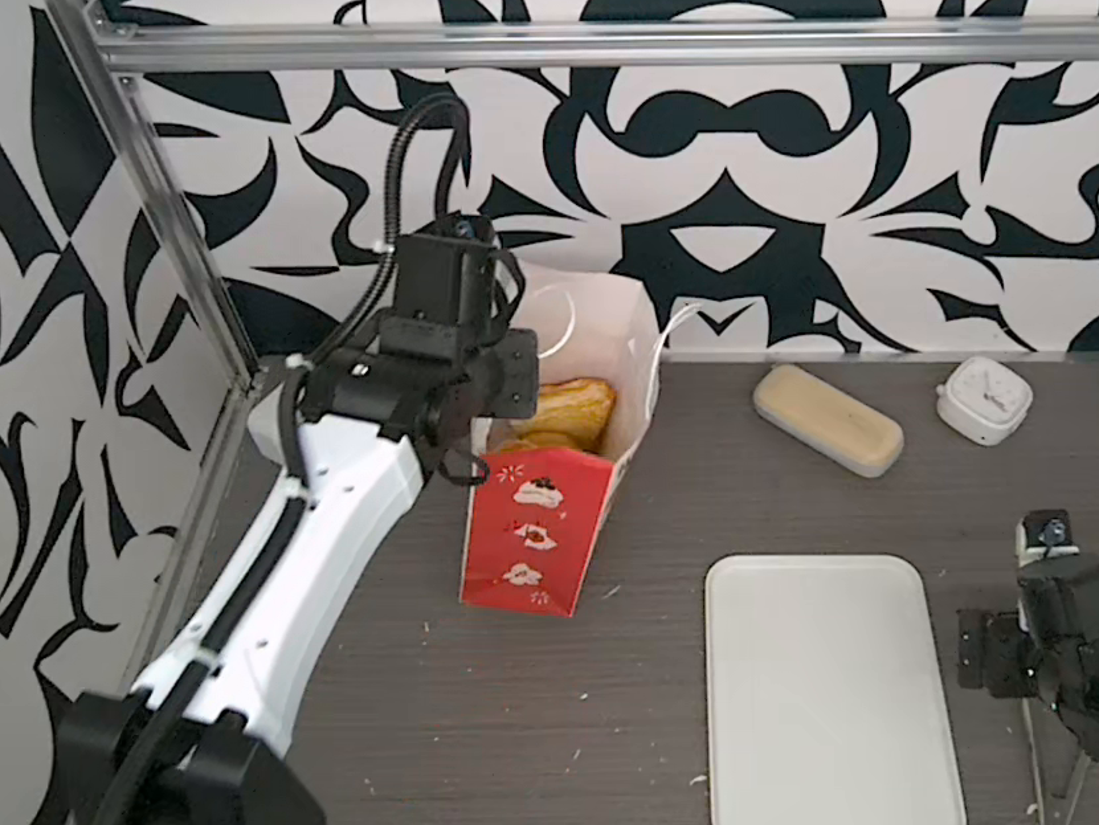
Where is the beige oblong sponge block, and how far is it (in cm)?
(814, 416), 114.0 cm
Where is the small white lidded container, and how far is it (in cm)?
(985, 400), 114.8 cm
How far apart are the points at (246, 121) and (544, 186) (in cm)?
31.1
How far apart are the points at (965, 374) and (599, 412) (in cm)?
45.5
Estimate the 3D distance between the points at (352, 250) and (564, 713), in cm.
58.4
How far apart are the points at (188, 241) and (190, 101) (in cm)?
16.2
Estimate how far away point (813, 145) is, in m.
1.059
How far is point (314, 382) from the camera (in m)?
0.569
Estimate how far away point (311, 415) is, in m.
0.555
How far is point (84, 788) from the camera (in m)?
0.447
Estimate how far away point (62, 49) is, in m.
0.936
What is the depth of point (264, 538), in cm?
50.1
